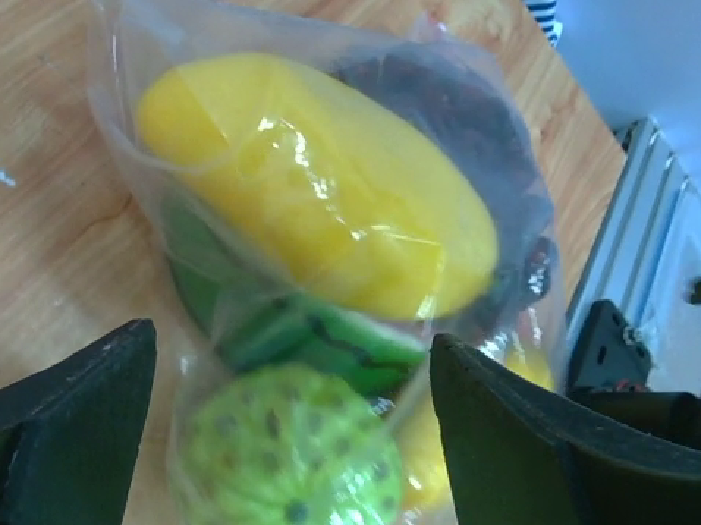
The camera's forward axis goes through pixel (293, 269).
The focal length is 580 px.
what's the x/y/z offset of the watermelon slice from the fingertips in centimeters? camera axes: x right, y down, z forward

0.8, 0.4, 4.2

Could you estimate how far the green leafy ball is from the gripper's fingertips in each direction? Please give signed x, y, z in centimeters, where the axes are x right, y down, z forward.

-0.3, 4.2, 2.2

